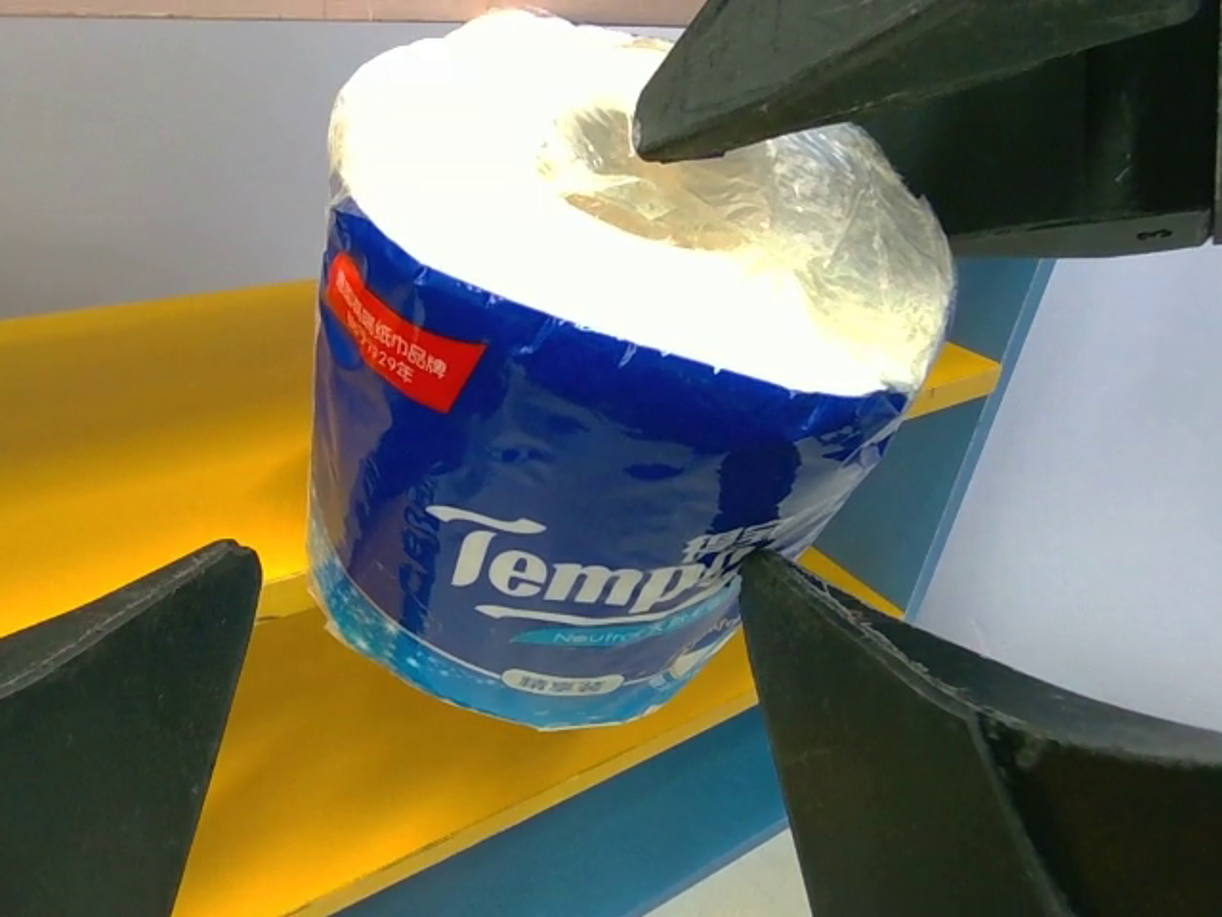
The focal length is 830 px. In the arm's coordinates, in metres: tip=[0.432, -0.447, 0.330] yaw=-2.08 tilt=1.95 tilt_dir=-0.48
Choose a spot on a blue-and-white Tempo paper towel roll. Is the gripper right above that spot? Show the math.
Blue-and-white Tempo paper towel roll: at (577, 440)
Where the gripper would land: (493, 563)
Gap right in the image ≈ 0.010 m
Gap up in the image ≈ -0.028 m (measured in the arm's xy plane; from this camera angle, the point appears above the landing spot)
Image right, in the arm's axes = (cos(yaw), sin(yaw)) = (cos(-2.08), sin(-2.08)) = (-0.487, -0.873)
Image up, in the arm's axes = (-sin(yaw), cos(yaw)) = (0.873, -0.487)
Move = gap right × image right + gap up × image up = 0.010 × (-0.487, -0.873) + (-0.028) × (0.873, -0.487) = (-0.029, 0.005) m
Target = tip + move = (0.432, -0.447) + (-0.029, 0.005) = (0.403, -0.442) m
Length of the move = √((-0.029)² + 0.005²) = 0.029 m
Lined up (within 0.02 m)? 0.029 ≥ 0.02, so no
